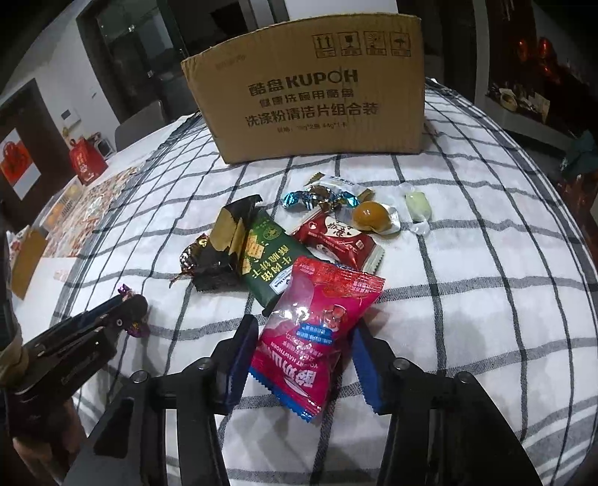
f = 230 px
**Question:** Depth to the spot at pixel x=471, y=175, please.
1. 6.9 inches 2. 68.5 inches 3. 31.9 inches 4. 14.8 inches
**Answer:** 1. 6.9 inches

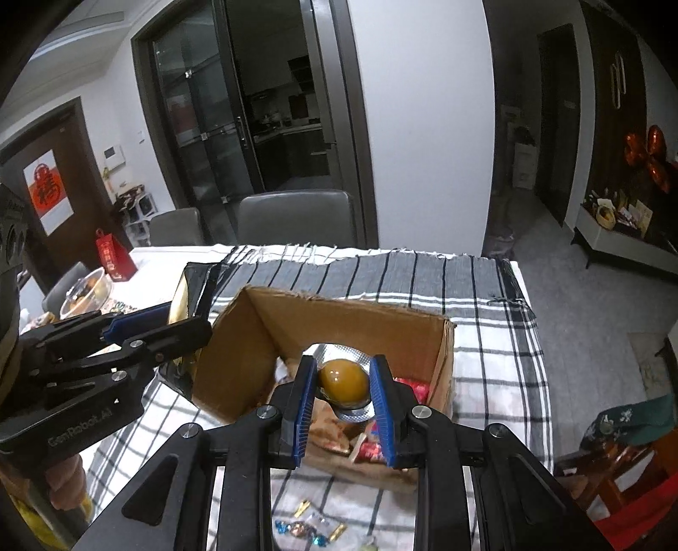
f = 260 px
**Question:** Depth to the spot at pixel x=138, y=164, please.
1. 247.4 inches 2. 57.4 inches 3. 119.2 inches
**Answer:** 2. 57.4 inches

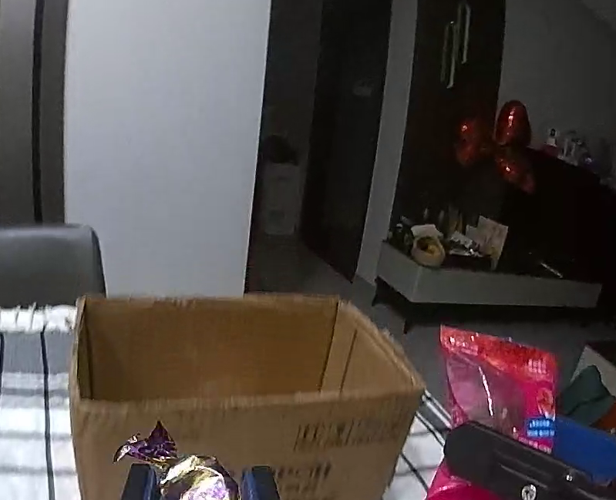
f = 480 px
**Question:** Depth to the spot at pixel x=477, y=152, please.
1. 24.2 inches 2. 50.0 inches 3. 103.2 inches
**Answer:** 3. 103.2 inches

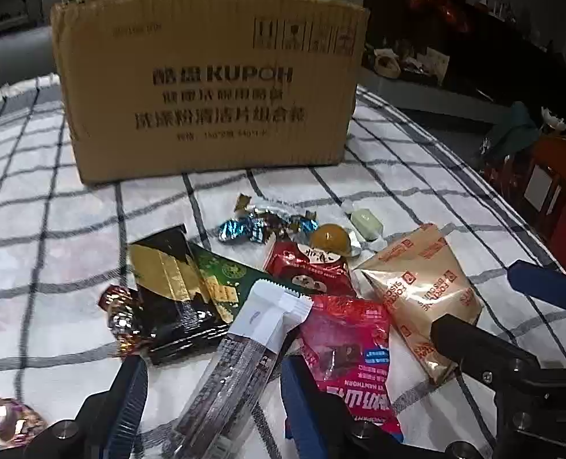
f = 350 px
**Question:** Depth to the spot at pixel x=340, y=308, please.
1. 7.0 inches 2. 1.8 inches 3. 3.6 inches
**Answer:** 1. 7.0 inches

